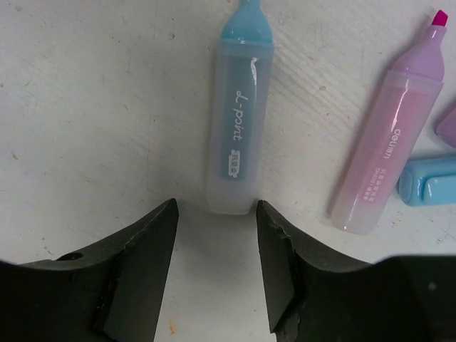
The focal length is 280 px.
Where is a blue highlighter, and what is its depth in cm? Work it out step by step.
Pixel: (426, 183)
Edges: (425, 160), (429, 205)
Size in the image = sqrt((429 - 425)^2 + (205 - 160)^2) = 45 px
Physical size: about 2.2 cm
Depth = focal length * physical size / size in the image = 280 * 2.2 / 45 = 13.7 cm
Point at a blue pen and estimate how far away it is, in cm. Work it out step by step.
Pixel: (246, 45)
Edges: (213, 103), (265, 109)
Size in the image = sqrt((265 - 213)^2 + (109 - 103)^2) = 52 px
Physical size: about 2.3 cm
Depth = focal length * physical size / size in the image = 280 * 2.3 / 52 = 12.4 cm
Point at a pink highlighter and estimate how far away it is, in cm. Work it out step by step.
Pixel: (412, 85)
Edges: (372, 111), (419, 133)
Size in the image = sqrt((419 - 372)^2 + (133 - 111)^2) = 52 px
Physical size: about 2.3 cm
Depth = focal length * physical size / size in the image = 280 * 2.3 / 52 = 12.4 cm
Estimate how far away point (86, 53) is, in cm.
12.3
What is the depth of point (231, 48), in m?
0.114
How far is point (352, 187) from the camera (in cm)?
13.6
